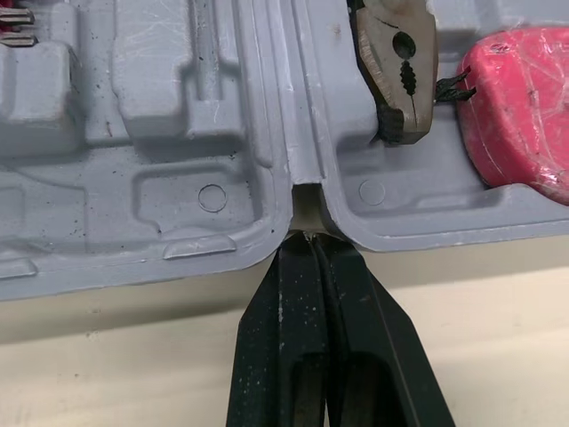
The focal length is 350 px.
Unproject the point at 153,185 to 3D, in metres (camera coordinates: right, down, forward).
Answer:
(-0.038, -0.009, 0.099)

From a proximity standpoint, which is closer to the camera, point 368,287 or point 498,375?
point 368,287

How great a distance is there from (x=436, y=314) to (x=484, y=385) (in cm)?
2.4

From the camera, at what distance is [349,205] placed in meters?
0.100

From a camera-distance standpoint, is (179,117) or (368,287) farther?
(179,117)

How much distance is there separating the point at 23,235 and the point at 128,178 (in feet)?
0.101

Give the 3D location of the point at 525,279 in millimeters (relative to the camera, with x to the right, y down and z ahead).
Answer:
(77, 20, 109)

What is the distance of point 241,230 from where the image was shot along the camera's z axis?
3.32 inches

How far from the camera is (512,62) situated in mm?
99

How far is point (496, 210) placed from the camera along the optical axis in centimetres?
9.1

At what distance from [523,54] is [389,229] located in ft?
0.223

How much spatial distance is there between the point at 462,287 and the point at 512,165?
0.127 feet

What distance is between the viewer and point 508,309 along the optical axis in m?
0.107

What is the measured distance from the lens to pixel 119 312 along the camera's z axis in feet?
0.309

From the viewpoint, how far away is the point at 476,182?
10.8cm

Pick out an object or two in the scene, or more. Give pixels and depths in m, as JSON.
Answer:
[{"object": "pink tape measure", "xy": [520, 93], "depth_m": 0.096}]

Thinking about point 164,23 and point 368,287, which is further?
point 164,23

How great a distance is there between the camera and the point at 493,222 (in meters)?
0.090
